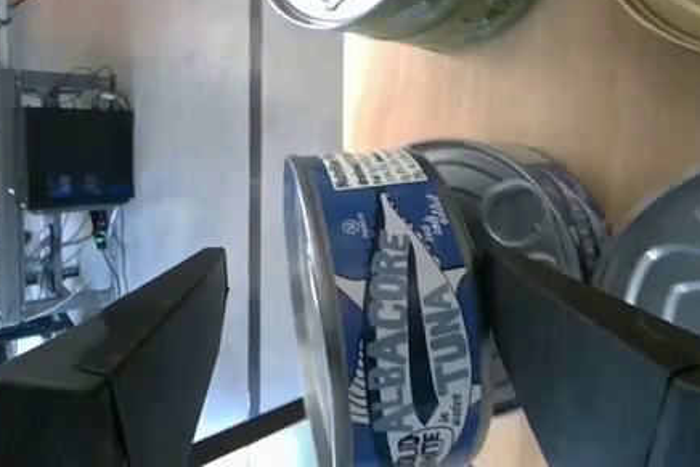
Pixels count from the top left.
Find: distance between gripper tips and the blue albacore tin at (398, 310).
13 millimetres
